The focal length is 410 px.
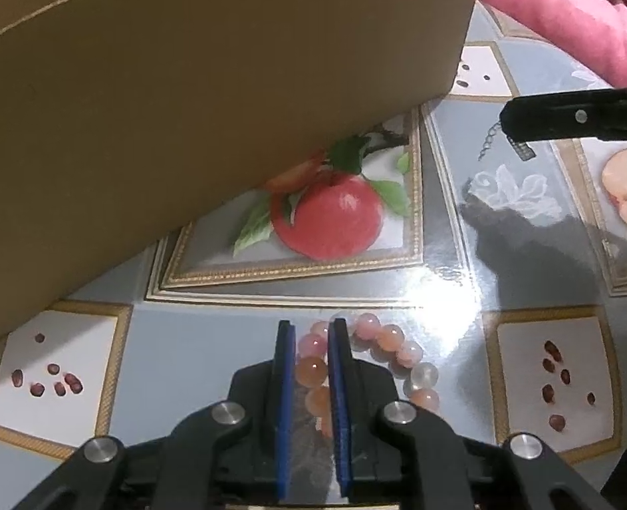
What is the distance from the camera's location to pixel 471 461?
0.227ft

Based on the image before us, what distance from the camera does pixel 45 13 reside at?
7.2cm

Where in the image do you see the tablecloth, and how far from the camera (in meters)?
(538, 268), 0.168 meters

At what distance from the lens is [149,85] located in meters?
0.111

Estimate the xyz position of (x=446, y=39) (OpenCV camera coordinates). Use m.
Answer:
(0.073, -0.116, 0.191)

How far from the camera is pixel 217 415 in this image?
76mm

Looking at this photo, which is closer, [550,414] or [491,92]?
[550,414]

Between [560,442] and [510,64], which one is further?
[510,64]

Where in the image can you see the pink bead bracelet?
(390,339)

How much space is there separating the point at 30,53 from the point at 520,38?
1.066 ft

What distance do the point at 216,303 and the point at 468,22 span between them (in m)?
0.198

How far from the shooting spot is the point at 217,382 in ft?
0.460

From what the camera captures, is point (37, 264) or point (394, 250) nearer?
point (37, 264)

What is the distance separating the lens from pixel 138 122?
0.391ft

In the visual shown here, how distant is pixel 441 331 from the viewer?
15.2cm

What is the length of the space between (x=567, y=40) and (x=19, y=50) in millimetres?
383

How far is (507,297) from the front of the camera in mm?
160

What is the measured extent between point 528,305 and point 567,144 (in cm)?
12.4

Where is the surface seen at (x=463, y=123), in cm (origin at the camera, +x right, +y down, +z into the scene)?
(8.9, -7.6, 22.0)
